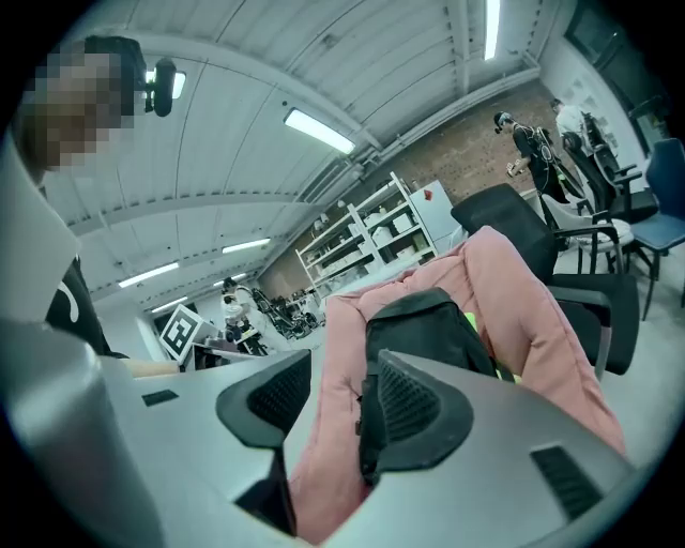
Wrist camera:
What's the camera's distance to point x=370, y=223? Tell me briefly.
Looking through the camera, point x=370, y=223 is about 3.04m away.
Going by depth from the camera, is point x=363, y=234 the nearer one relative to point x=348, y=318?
No
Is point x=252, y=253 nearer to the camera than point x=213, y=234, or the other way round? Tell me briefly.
The nearer to the camera, of point x=213, y=234 and point x=252, y=253, is point x=213, y=234.
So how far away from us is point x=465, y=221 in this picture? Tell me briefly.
From the viewpoint of this photo, point x=465, y=221 is 0.53m away.
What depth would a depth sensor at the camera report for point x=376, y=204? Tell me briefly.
From where the picture was taken, point x=376, y=204 is about 3.14m away.
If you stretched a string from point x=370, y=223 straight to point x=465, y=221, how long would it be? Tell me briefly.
From point x=370, y=223 to point x=465, y=221 it is 2.63m.
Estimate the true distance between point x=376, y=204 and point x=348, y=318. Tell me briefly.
The segment joining point x=376, y=204 and point x=348, y=318 has a length of 3.09m.
